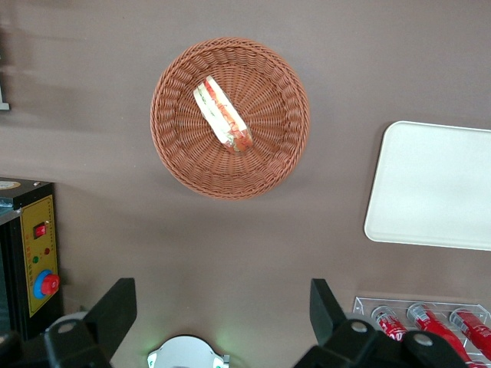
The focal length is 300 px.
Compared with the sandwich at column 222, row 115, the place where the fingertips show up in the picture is lower.
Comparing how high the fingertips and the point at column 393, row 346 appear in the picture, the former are higher.
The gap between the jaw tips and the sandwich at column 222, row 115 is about 382 mm.
